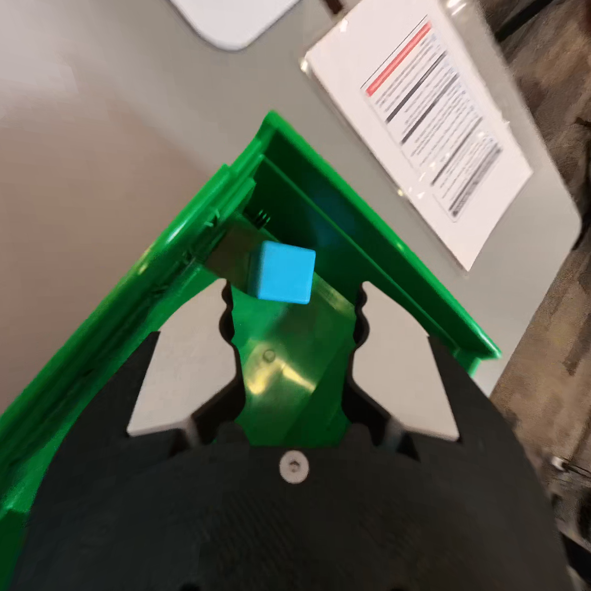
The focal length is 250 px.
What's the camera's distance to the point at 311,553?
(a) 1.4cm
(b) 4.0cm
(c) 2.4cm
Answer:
b
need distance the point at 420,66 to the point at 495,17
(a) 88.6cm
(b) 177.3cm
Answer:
b
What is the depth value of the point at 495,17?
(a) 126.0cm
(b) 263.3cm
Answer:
a
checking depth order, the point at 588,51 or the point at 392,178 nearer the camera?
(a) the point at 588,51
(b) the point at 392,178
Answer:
b
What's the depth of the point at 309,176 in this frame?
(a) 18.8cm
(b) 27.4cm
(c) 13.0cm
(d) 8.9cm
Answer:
c
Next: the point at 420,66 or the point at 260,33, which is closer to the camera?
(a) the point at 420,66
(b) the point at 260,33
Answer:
b
